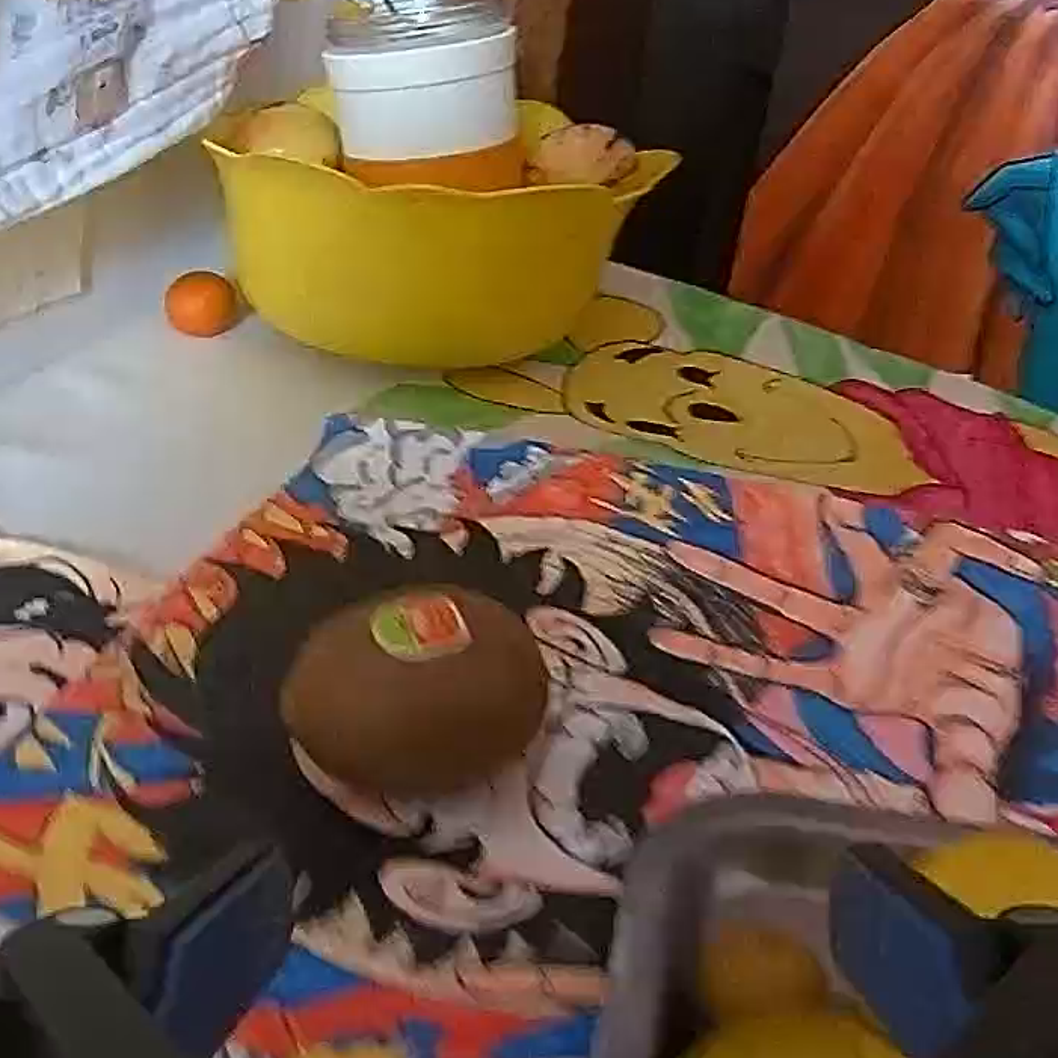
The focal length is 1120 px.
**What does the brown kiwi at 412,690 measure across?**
6.4 cm

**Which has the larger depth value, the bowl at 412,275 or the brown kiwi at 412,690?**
the bowl

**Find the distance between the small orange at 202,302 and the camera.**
49.3 cm

